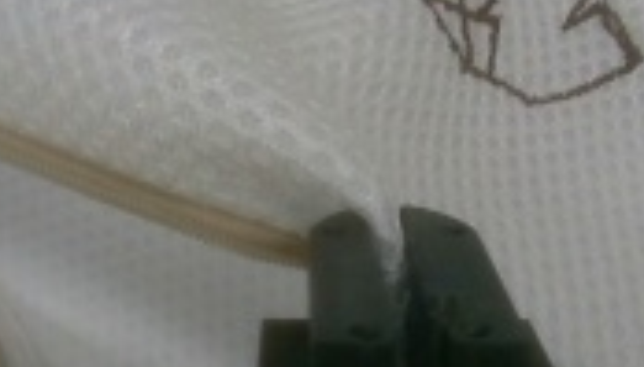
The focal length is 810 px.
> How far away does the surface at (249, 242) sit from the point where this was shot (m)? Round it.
~0.11 metres
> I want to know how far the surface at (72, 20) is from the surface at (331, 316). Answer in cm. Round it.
~5 centimetres
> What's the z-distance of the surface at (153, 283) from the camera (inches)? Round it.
~5 inches
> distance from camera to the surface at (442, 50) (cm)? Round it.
~17 centimetres
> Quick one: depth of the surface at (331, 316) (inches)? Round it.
~3 inches
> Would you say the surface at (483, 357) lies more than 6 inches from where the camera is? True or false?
false
